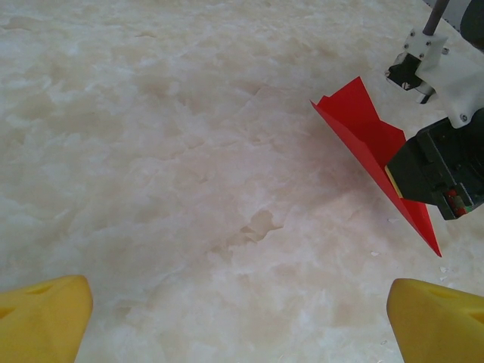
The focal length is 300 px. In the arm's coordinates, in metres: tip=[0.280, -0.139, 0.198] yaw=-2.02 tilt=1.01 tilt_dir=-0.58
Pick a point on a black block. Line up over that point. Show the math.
Black block: at (435, 169)
Going straight down, the gripper lands at: (192, 335)
Gap right in the image ≈ 0.159 m
Gap up in the image ≈ 0.105 m
Image right, in the arm's axes = (cos(yaw), sin(yaw)) = (cos(-2.02), sin(-2.02)) = (-0.434, -0.901)
Image up, in the arm's axes = (-sin(yaw), cos(yaw)) = (0.901, -0.434)
Move = gap right · image right + gap up · image up = 0.159 · (-0.434, -0.901) + 0.105 · (0.901, -0.434) = (0.026, -0.189) m
New position = tip + move = (0.280, -0.139) + (0.026, -0.189) = (0.306, -0.328) m
Distance to move = √(0.026² + (-0.189)²) = 0.191 m
Lined up already (within 0.02 m)? 0.191 ≥ 0.02, so no
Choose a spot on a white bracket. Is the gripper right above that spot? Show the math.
White bracket: at (442, 64)
Going straight down, the gripper lands at: (192, 335)
Gap right in the image ≈ 0.160 m
Gap up in the image ≈ 0.175 m
Image right, in the arm's axes = (cos(yaw), sin(yaw)) = (cos(-2.02), sin(-2.02)) = (-0.434, -0.901)
Image up, in the arm's axes = (-sin(yaw), cos(yaw)) = (0.901, -0.434)
Move = gap right · image right + gap up · image up = 0.160 · (-0.434, -0.901) + 0.175 · (0.901, -0.434) = (0.088, -0.220) m
New position = tip + move = (0.280, -0.139) + (0.088, -0.220) = (0.368, -0.359) m
Distance to move = √(0.088² + (-0.220)²) = 0.237 m
Lined up (within 0.02 m)? 0.237 ≥ 0.02, so no
